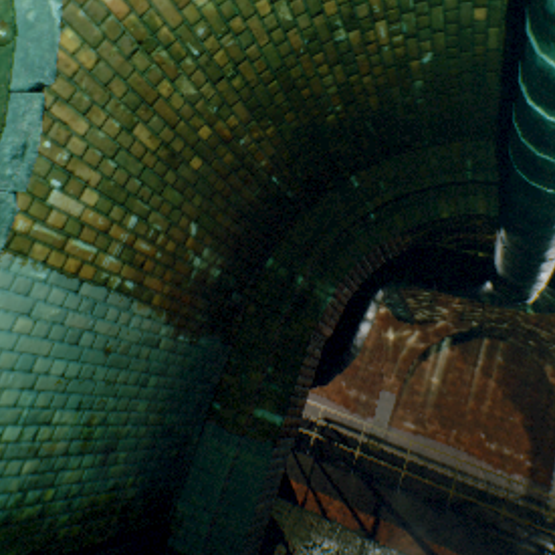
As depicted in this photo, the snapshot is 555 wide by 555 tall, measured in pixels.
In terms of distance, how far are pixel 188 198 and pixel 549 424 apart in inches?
693

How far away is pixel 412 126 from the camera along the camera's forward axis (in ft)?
18.5

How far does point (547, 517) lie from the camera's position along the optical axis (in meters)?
18.8

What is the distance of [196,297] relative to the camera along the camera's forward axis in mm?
5280

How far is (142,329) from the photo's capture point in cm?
467

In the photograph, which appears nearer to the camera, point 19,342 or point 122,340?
point 19,342

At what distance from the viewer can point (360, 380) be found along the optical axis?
68.8 ft

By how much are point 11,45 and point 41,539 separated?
135 inches

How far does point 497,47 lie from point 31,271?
3.38 metres

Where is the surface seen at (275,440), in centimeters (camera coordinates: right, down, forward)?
(-2, 138, 618)

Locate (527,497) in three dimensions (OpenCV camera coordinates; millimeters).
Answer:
(6853, 5755, 19212)

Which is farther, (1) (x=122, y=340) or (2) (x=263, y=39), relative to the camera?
(1) (x=122, y=340)

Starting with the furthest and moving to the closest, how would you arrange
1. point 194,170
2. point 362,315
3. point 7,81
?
point 362,315, point 194,170, point 7,81

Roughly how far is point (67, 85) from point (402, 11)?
221cm

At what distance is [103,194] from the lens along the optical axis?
365cm

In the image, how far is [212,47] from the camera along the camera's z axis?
357 centimetres

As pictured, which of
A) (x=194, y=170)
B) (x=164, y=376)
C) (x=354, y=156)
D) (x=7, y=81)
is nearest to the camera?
(x=7, y=81)

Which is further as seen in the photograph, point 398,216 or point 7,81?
point 398,216

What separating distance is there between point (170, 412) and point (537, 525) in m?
14.2

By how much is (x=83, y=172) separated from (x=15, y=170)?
2.67 feet

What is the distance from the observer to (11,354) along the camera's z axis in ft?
11.4

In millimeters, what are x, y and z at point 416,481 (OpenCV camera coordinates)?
(3890, 5427, 19541)

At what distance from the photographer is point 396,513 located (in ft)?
58.5
